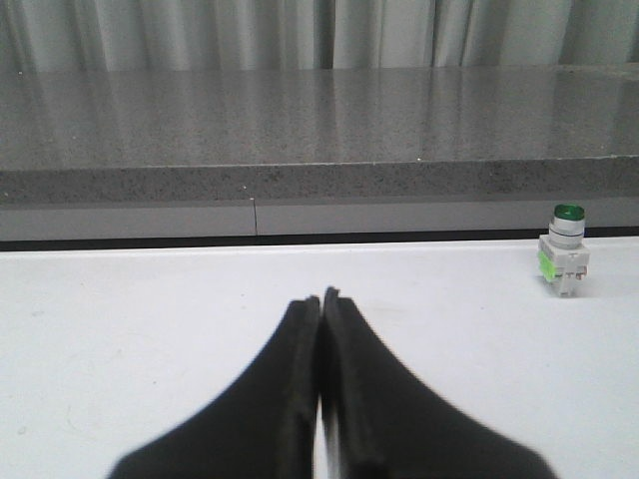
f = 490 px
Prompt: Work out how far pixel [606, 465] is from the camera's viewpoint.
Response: Approx. 11.5 inches.

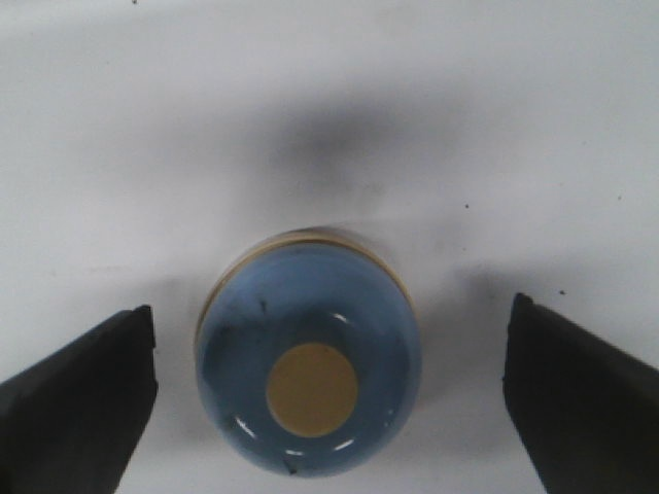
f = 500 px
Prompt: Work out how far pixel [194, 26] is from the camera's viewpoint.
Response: Approx. 6.0 inches.

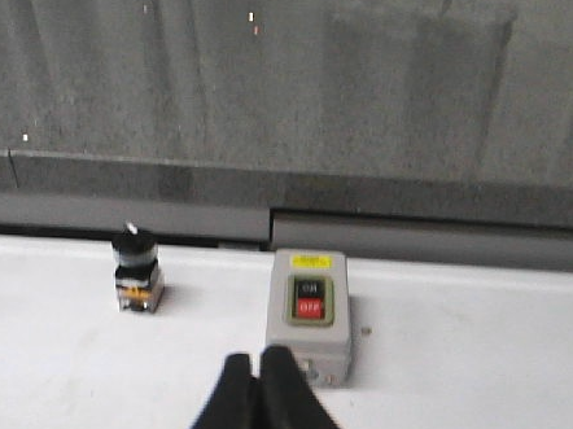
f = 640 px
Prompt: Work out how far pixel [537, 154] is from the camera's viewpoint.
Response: Approx. 21.8 inches.

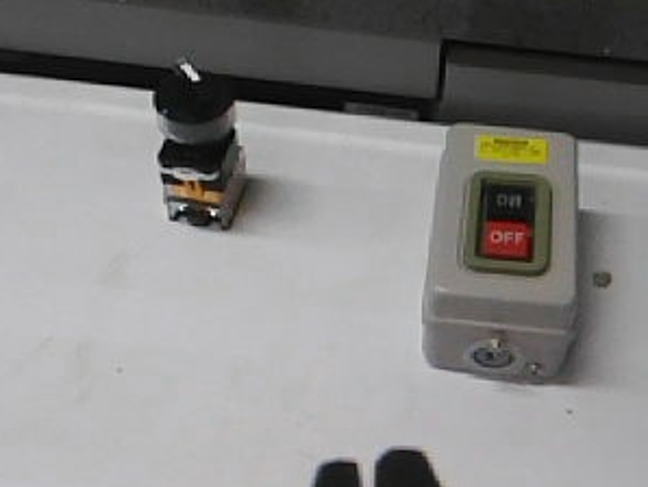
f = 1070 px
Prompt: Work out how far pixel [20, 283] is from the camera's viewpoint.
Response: Approx. 18.5 inches.

